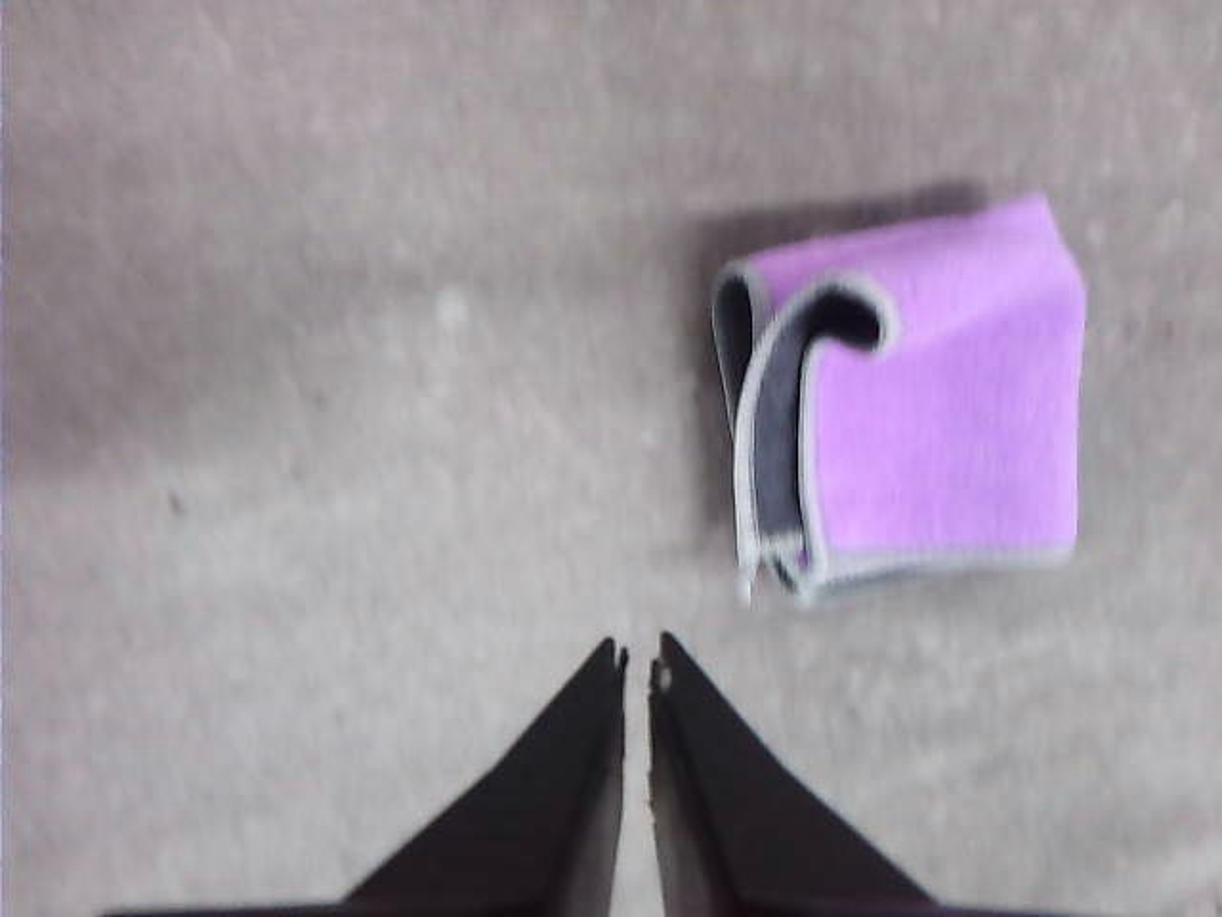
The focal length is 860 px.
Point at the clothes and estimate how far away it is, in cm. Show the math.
Pixel: (915, 402)
Endpoints: (875, 227), (933, 570)
Apparent size = sqrt((933 - 875)^2 + (570 - 227)^2) = 348 px
Real size ≈ 11.5 cm
Depth = focal length * real size / apparent size = 860 * 11.5 / 348 = 28.4 cm
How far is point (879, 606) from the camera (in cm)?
30.4
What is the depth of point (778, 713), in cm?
28.8
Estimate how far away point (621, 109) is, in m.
0.262
